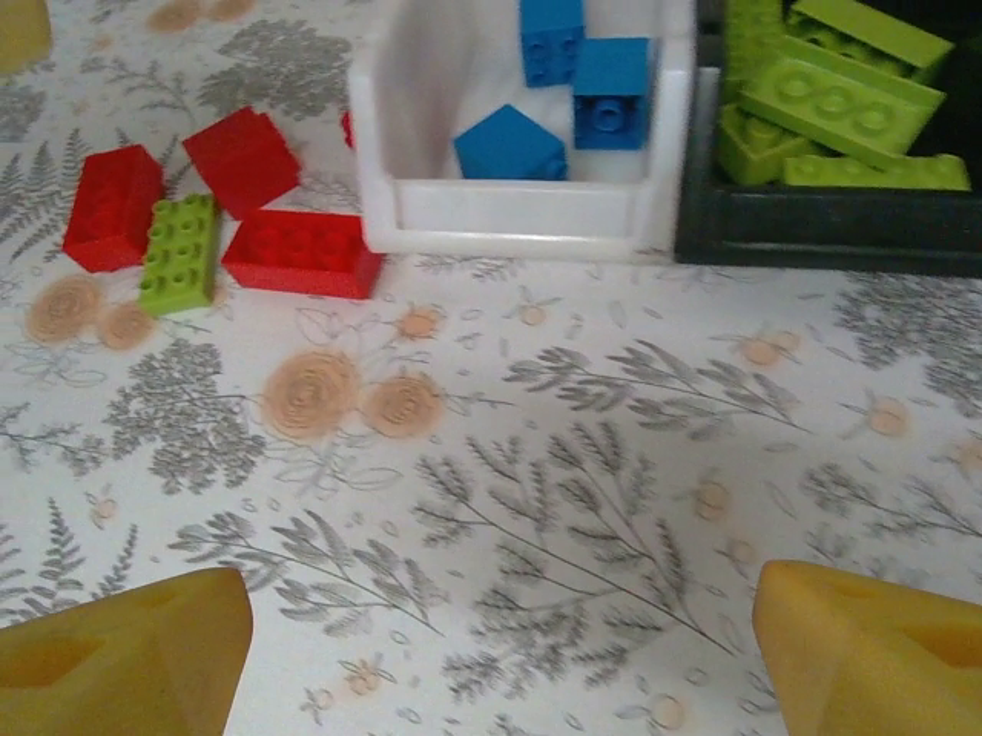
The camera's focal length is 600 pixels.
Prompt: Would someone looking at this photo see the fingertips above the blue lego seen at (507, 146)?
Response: nope

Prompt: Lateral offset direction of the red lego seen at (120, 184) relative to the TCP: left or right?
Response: left

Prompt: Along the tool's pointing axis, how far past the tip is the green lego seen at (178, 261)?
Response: 0.207 m

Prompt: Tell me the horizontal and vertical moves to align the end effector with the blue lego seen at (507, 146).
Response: right: 0.005 m; up: 0.050 m

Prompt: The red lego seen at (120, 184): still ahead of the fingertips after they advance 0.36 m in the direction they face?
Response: nope

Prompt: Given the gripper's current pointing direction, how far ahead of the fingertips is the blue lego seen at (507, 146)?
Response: 0.197 m

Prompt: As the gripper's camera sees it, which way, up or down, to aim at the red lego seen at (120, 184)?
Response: up

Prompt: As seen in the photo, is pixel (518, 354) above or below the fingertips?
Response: above

